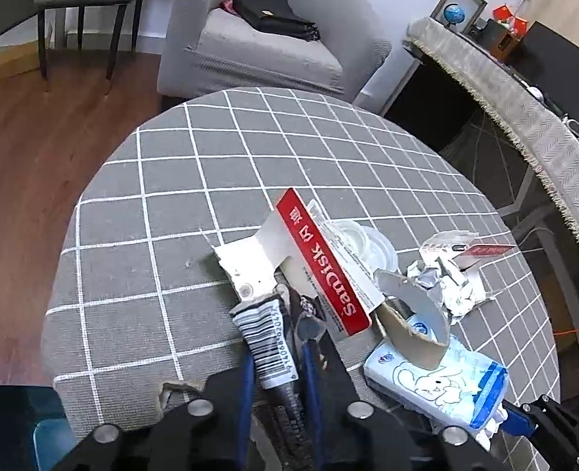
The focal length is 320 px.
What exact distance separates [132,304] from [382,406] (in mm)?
141

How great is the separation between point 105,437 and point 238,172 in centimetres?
18.3

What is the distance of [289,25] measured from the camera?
3.138 ft

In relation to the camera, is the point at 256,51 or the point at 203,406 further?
the point at 256,51

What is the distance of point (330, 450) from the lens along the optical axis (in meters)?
0.058

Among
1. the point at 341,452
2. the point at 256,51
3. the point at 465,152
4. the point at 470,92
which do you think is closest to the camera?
the point at 341,452

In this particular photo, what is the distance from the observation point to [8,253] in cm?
54.2

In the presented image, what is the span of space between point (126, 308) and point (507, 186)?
5.125 feet

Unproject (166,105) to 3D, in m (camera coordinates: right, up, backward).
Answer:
(-0.461, 0.507, -1.067)

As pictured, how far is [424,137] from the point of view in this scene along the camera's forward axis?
1.548 meters

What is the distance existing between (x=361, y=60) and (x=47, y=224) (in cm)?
103.8

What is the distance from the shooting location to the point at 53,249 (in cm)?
60.5

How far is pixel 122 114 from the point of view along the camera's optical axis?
37.76 inches

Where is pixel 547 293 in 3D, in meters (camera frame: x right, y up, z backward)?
(0.917, -0.171, -0.825)

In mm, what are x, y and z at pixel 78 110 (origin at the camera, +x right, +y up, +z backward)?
(-755, 479, -899)

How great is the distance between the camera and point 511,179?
3.906ft

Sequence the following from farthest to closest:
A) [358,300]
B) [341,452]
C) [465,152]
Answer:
[465,152] → [358,300] → [341,452]

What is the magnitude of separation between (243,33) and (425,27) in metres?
0.982

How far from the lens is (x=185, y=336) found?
13.5cm

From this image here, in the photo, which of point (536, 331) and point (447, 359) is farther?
point (536, 331)

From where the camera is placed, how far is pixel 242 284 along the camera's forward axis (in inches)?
5.97

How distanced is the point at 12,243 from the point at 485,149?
1.926 meters
